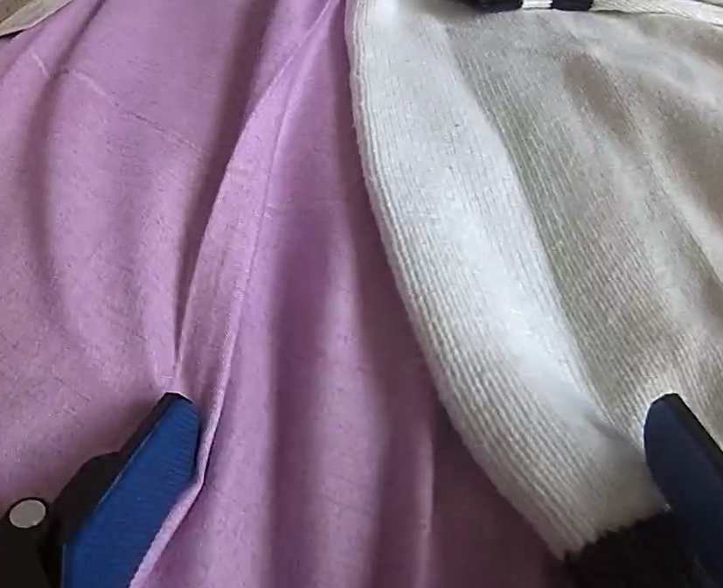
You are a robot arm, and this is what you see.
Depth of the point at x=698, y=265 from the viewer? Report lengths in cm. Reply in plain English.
By my estimate, the point at x=698, y=265 is 13.1 cm from the camera.

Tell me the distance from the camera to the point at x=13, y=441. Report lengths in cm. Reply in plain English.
The estimated depth of the point at x=13, y=441 from the camera is 10.1 cm.

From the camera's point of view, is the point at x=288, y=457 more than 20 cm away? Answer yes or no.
no

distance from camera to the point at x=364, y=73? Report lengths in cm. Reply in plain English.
The point at x=364, y=73 is at a depth of 18.0 cm.

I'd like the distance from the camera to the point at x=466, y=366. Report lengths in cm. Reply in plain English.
Relative to the camera, the point at x=466, y=366 sits at a depth of 11.5 cm.

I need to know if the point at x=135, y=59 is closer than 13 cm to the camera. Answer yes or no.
no

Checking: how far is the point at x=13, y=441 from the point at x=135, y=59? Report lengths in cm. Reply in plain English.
The Euclidean distance from the point at x=13, y=441 to the point at x=135, y=59 measures 13.7 cm.

